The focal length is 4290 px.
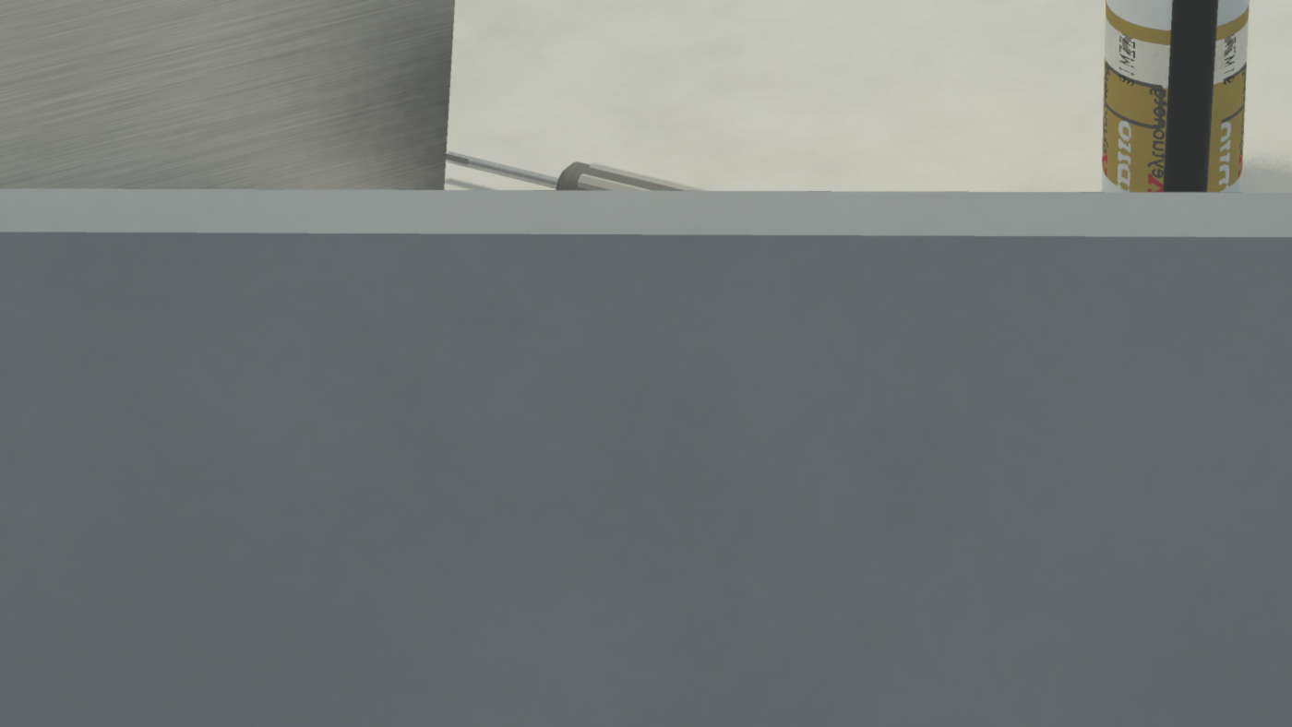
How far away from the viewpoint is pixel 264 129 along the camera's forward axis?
1366mm

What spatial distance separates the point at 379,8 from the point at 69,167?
0.359 feet

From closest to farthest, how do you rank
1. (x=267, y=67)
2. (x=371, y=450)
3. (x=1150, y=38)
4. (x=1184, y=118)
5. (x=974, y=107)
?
(x=371, y=450) → (x=1184, y=118) → (x=267, y=67) → (x=1150, y=38) → (x=974, y=107)

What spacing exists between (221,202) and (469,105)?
68.2cm

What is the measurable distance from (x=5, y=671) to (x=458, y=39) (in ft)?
2.323

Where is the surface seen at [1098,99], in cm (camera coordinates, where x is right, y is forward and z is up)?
(17.0, 161.0, 9.9)

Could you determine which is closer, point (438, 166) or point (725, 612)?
point (725, 612)

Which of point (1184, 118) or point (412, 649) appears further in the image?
point (1184, 118)

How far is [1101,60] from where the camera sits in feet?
5.373

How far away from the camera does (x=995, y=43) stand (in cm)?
165.3

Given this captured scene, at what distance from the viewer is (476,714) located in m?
0.994

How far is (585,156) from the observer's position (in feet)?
5.198

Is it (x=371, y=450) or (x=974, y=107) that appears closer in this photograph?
(x=371, y=450)

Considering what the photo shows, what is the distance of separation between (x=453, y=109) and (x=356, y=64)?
0.256 m

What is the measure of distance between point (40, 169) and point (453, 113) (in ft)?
1.009

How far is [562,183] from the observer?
1.534m

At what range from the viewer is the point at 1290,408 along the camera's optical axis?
0.937 meters

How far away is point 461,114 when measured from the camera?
1617mm

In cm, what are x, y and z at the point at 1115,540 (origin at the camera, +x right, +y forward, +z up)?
(10.5, 95.7, -3.9)

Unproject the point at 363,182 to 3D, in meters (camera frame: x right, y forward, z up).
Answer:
(-0.092, 1.402, 0.059)

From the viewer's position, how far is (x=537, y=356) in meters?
0.943

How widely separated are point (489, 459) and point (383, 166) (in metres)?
0.455

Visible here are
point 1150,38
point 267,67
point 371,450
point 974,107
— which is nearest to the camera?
point 371,450
